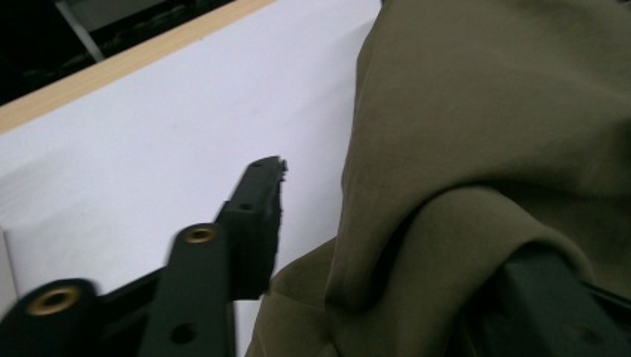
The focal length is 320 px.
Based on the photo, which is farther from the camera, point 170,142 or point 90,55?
point 90,55

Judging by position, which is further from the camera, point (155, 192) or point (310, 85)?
point (310, 85)

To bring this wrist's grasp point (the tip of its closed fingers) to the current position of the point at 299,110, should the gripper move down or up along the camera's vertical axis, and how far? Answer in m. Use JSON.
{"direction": "up", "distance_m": 0.055}

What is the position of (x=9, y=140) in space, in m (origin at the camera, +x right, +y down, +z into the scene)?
(-0.257, -0.032, 0.269)

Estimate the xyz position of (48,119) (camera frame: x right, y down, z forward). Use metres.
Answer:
(-0.235, -0.052, 0.281)

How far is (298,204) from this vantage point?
0.20m

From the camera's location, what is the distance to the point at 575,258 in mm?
65

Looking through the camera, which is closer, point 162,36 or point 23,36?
point 162,36

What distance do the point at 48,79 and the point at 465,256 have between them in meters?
2.04

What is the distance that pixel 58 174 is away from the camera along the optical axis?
236 mm

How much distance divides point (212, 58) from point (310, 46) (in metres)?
0.10

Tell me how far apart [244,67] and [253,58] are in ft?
0.05

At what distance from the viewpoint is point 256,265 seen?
0.260 feet

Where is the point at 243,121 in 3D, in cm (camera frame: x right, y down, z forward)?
(-5.6, -4.5, 25.1)

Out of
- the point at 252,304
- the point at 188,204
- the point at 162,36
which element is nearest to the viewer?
the point at 252,304

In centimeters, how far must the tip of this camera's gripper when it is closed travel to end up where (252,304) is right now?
9.0

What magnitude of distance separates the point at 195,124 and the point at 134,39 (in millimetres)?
1885

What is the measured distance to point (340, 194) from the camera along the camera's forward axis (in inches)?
7.83

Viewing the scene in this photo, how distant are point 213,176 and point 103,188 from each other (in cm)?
7.9

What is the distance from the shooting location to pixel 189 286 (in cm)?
5.6

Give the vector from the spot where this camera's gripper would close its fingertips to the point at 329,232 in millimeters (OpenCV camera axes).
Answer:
(-2, 29, 72)

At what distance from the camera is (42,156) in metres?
0.25

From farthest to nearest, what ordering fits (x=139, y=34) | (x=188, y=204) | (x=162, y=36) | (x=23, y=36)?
(x=139, y=34) → (x=23, y=36) → (x=162, y=36) → (x=188, y=204)

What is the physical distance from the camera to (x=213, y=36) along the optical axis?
1.123ft

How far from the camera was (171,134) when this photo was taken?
0.822 feet

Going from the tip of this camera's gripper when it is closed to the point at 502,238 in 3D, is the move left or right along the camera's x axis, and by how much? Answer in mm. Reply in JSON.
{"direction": "right", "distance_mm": 27}

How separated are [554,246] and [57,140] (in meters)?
0.33
